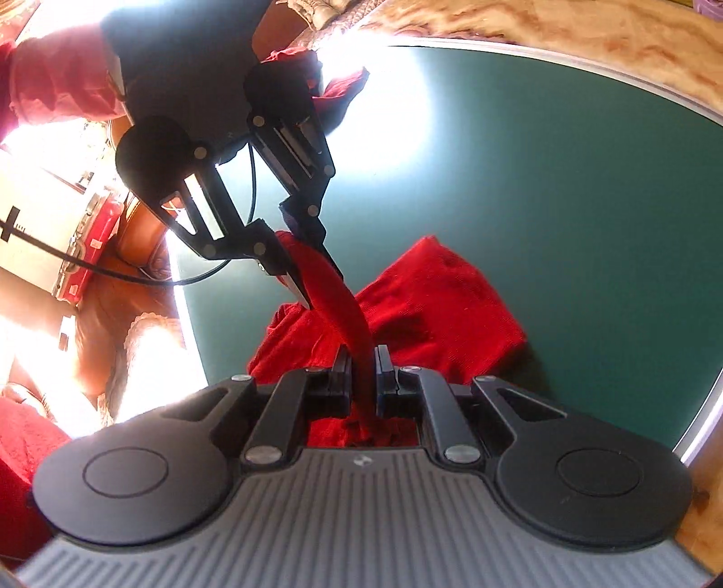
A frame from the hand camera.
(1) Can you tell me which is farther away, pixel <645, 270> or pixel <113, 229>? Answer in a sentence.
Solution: Pixel <113, 229> sits farther back.
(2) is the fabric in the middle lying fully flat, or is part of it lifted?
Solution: Part of it is lifted up by a gripper.
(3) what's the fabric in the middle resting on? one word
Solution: Table
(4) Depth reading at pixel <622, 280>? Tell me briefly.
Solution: 17.3 centimeters.
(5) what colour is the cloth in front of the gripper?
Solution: bright red
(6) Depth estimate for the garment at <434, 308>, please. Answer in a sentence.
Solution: That's 24.1 centimeters.
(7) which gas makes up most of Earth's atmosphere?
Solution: Nitrogen makes up most of Earth's atmosphere.
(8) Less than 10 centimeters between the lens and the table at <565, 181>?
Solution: no
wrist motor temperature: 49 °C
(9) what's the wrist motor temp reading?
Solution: The wrist motor is at 49 °C.
